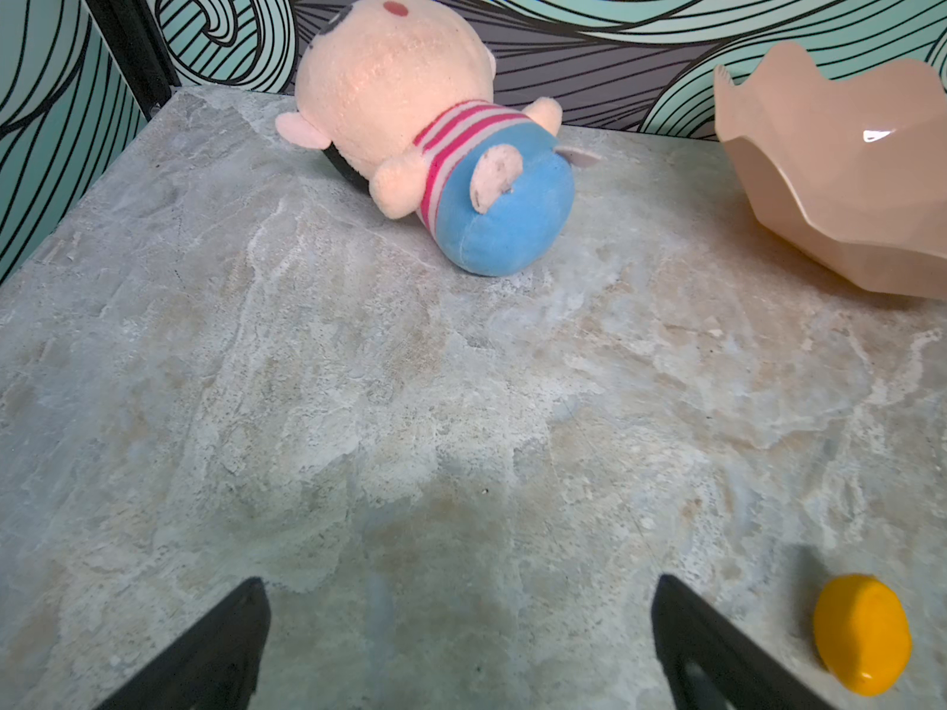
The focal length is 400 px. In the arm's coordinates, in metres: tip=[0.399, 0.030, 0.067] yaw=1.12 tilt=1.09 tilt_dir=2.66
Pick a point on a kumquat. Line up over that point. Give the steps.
Kumquat: at (860, 633)
Spot straight below the gripper: (447, 623)
Error right in the image ~ 0.139 m
Error up in the image ~ -0.005 m
Image right, in the arm's axes = (cos(yaw), sin(yaw)) = (cos(1.12), sin(1.12)) = (0.436, 0.900)
Image up, in the arm's axes = (-sin(yaw), cos(yaw)) = (-0.900, 0.436)
Move = error right * image right + error up * image up = 0.139 * (0.436, 0.900) + (-0.005) * (-0.900, 0.436) = (0.065, 0.123) m
Target = tip + move = (0.399, 0.030) + (0.065, 0.123) = (0.464, 0.153) m
Distance to move = sqrt(0.065**2 + 0.123**2) = 0.139 m
Lined up already (within 0.02 m)? 0.139 >= 0.02, so no
